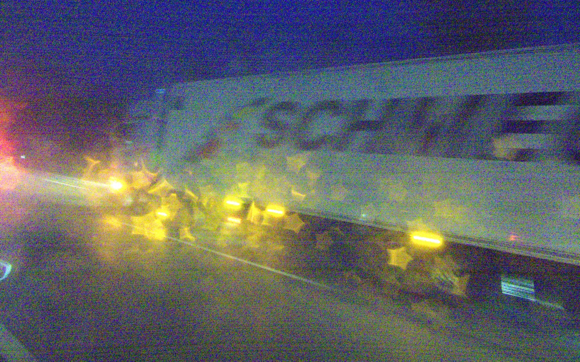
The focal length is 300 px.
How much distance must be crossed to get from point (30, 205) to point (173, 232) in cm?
510

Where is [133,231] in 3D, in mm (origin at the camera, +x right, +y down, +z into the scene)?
(-3851, 991, 7289)

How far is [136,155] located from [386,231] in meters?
8.09

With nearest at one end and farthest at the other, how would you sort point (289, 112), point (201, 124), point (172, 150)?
point (289, 112)
point (201, 124)
point (172, 150)

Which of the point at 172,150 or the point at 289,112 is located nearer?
the point at 289,112

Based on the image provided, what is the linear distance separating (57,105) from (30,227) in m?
73.4

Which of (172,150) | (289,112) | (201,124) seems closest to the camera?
(289,112)

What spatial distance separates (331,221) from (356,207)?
0.56m

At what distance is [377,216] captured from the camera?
214 inches

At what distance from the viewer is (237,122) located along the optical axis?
7.30 m

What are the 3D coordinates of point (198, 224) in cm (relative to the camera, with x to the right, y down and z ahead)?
(-242, 90, 779)

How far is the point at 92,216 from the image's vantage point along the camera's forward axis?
858cm

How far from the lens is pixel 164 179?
8.70m

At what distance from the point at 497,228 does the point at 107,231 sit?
25.4ft

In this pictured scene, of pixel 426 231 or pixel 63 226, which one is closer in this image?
pixel 426 231

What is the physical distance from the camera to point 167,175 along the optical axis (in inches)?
340

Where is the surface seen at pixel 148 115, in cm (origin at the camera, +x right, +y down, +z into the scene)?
(-448, -223, 938)

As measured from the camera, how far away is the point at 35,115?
60163 millimetres

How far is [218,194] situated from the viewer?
7.48 metres

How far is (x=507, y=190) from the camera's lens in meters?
4.52

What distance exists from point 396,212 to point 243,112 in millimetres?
4229

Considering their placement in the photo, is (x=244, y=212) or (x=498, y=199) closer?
(x=498, y=199)

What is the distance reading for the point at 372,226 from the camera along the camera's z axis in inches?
214
